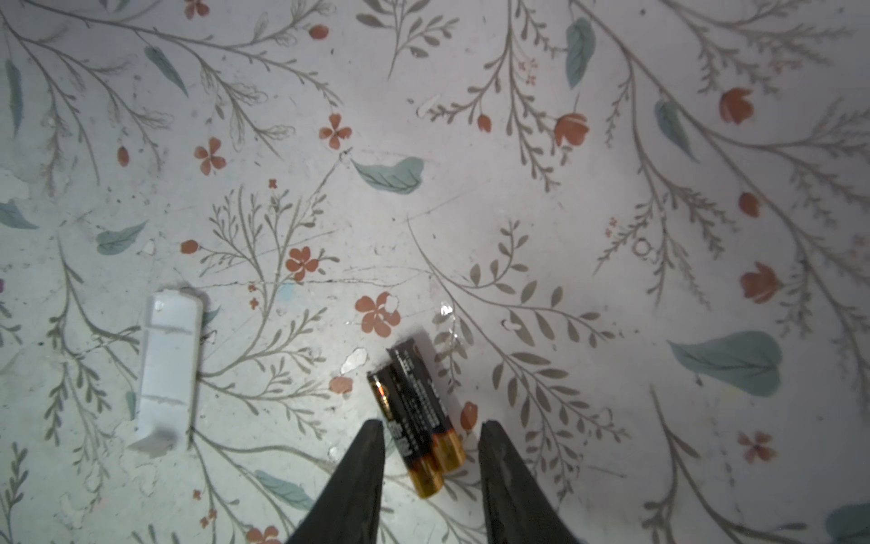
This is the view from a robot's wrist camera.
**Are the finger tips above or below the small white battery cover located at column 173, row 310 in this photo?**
below

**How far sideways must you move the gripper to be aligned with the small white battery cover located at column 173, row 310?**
10.2 centimetres to the left

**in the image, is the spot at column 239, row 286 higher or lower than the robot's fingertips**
higher

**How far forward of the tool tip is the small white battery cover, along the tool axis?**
4.0 centimetres

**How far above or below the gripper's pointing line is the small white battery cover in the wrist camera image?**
1.7 centimetres up

